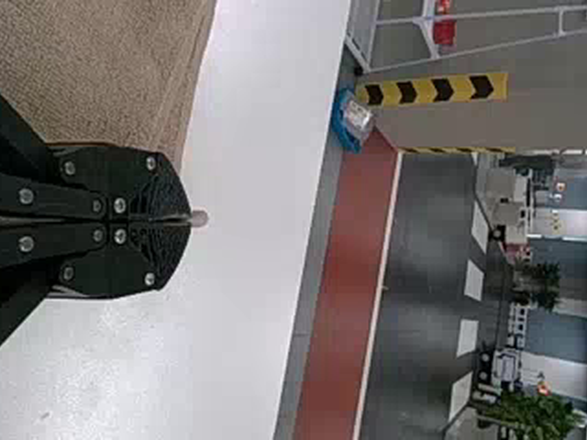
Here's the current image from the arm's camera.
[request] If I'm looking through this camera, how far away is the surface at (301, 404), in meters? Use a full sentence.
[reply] From the lens, the surface at (301, 404) is about 2.075 m away.
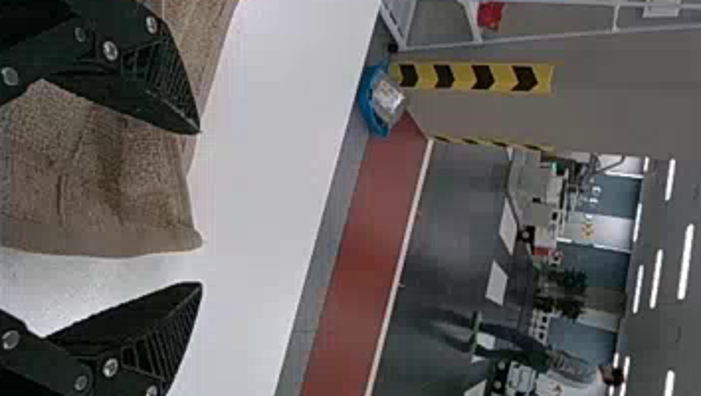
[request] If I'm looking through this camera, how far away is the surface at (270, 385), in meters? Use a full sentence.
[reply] From the lens, the surface at (270, 385) is about 0.347 m away.
